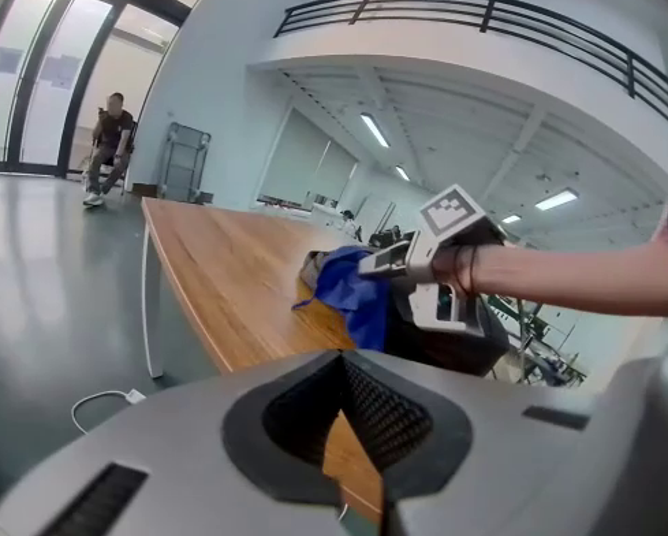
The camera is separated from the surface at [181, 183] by 2.55 m.
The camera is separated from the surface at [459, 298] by 0.20 m.
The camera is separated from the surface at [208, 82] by 2.09 m.
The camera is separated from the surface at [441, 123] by 2.40 m.
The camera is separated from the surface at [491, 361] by 0.29 m.
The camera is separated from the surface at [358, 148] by 5.43 m.
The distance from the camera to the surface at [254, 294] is 0.34 m.
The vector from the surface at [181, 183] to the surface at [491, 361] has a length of 3.71 m.
